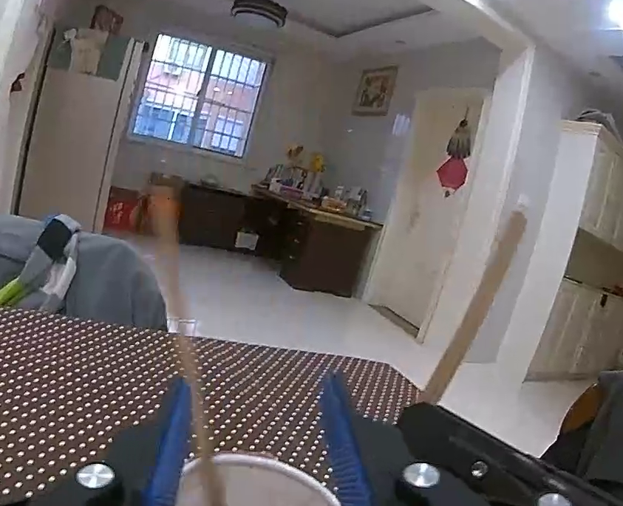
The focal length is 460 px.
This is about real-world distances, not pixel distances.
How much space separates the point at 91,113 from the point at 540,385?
161.47 inches

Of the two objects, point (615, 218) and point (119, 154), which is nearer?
point (615, 218)

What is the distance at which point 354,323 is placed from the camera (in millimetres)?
3489

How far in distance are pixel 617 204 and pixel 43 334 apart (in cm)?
409.9

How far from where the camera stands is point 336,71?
5200 millimetres

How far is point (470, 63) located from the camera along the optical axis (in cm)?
354.4

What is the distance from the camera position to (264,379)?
51.1cm

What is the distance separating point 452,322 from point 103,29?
11.878 feet

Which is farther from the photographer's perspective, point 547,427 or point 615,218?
point 615,218

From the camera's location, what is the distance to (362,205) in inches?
176.37

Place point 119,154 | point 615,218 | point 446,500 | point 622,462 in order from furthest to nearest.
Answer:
point 119,154
point 615,218
point 622,462
point 446,500

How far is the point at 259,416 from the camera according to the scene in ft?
1.41

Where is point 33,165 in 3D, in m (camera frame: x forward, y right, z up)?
(2.989, -2.115, 0.711)

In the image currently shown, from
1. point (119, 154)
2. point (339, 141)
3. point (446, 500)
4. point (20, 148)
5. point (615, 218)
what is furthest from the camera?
point (339, 141)

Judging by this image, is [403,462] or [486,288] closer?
[403,462]

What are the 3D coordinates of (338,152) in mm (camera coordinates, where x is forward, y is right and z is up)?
(5139, 327, 1151)

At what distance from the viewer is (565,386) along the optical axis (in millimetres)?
3348

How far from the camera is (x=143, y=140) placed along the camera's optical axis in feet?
14.72

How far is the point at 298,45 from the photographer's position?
4935mm

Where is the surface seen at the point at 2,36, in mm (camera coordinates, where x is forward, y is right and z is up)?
(1520, -1340, 1007)

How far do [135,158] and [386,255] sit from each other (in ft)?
9.04

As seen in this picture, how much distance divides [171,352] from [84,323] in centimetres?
11.5

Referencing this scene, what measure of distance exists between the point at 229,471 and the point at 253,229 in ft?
15.42
